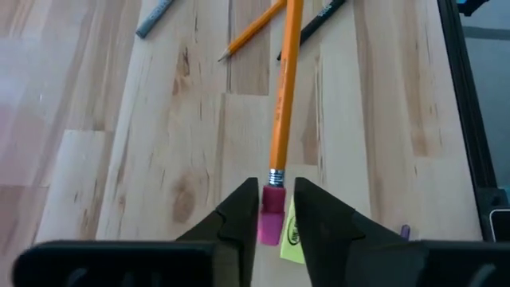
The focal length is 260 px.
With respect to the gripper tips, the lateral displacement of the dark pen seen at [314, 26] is 1.9 inches to the right.
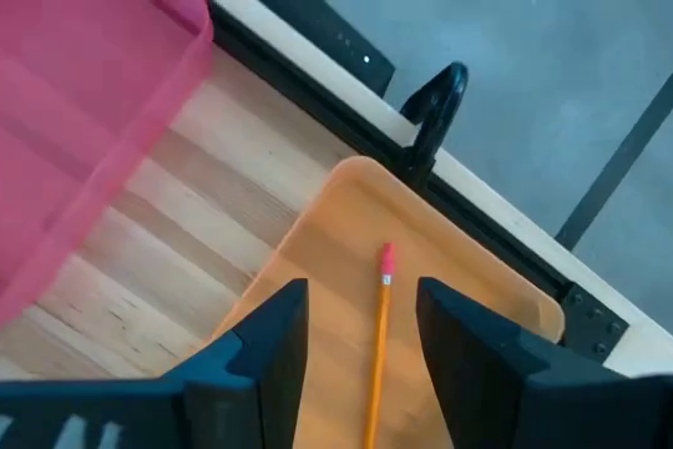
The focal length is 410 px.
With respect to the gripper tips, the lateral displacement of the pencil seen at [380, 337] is 1.1 inches to the right.
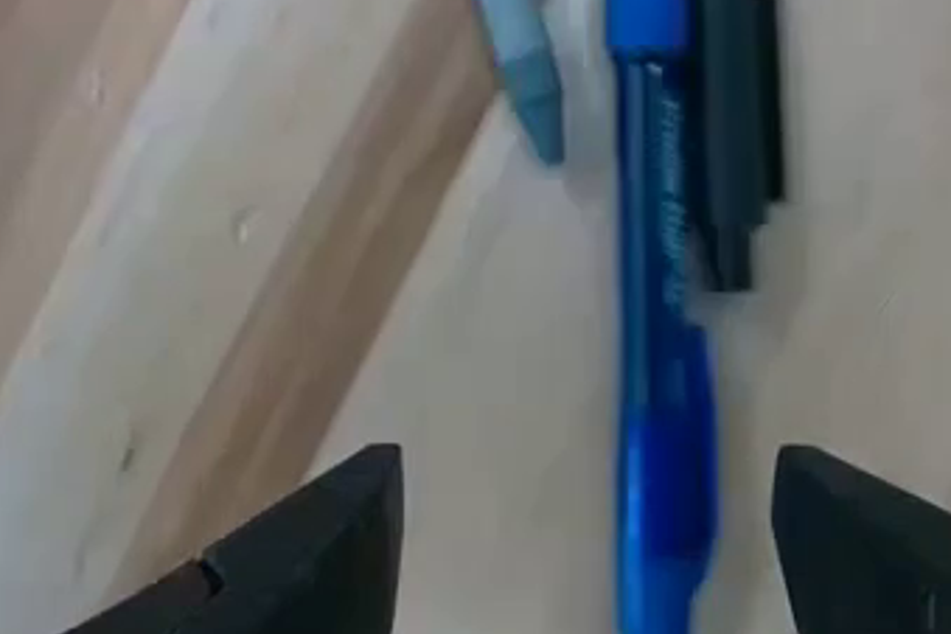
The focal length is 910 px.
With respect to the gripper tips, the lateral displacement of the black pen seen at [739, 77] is 0.8 inches to the right.
